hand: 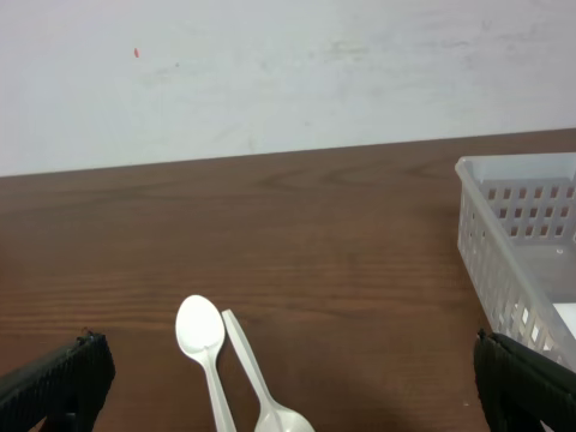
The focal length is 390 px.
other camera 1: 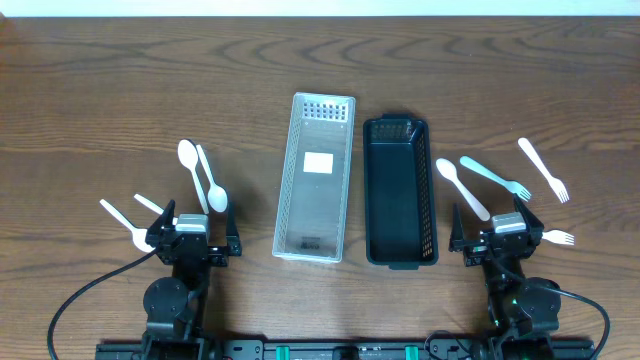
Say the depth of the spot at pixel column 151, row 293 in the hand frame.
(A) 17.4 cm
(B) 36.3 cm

B

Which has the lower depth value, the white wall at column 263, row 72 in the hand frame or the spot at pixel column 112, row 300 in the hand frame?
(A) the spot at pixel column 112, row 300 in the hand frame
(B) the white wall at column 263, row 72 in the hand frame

A

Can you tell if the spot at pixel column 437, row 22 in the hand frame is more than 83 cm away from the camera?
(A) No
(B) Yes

A

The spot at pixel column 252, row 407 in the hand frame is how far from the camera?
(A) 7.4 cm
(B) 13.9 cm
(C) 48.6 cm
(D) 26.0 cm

D

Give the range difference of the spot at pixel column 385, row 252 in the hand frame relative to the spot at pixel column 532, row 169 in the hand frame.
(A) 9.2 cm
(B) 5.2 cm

B

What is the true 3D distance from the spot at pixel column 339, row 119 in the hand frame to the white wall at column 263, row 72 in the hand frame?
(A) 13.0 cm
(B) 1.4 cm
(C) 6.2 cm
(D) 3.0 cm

A

